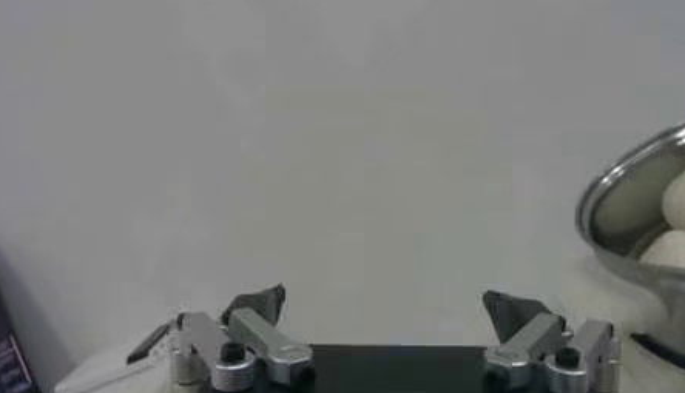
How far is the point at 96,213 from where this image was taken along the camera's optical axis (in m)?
0.719

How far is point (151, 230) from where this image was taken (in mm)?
715

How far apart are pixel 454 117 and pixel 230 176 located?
302 mm

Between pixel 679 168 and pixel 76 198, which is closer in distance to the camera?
pixel 679 168

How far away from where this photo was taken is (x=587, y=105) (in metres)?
0.599

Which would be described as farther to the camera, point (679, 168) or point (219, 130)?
point (219, 130)

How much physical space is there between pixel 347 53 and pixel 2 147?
0.495 metres

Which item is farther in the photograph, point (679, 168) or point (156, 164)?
point (156, 164)

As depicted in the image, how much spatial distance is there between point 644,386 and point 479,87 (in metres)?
0.385

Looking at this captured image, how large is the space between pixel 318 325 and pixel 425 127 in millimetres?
311

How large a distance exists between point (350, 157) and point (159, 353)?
0.342 m

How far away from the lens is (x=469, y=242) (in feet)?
2.170

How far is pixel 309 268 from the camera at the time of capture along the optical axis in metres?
0.699

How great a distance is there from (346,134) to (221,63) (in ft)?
0.602

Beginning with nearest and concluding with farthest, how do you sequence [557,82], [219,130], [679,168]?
[679,168]
[557,82]
[219,130]

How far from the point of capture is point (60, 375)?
776 mm

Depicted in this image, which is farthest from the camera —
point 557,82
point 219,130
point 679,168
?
point 219,130

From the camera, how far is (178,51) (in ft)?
2.137

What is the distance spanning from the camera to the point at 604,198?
43.1 centimetres

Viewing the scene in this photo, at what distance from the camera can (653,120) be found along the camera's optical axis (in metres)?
0.592

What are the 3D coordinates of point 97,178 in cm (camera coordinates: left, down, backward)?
(33.4, -2.6, -70.6)

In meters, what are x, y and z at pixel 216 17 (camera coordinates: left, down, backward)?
(0.158, -0.225, -0.634)

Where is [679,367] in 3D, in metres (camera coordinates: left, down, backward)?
(-0.207, 0.105, -0.305)
